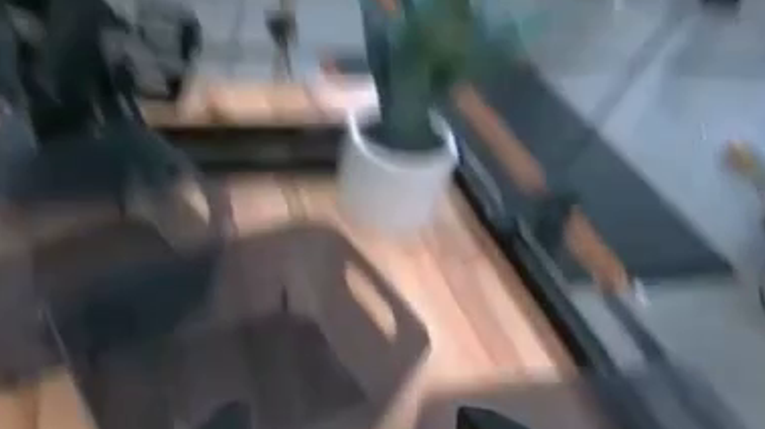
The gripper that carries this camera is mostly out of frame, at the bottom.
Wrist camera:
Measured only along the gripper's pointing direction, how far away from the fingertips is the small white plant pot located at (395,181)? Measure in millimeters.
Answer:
442 millimeters
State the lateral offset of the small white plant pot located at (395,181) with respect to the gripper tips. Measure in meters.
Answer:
Right: 0.066 meters
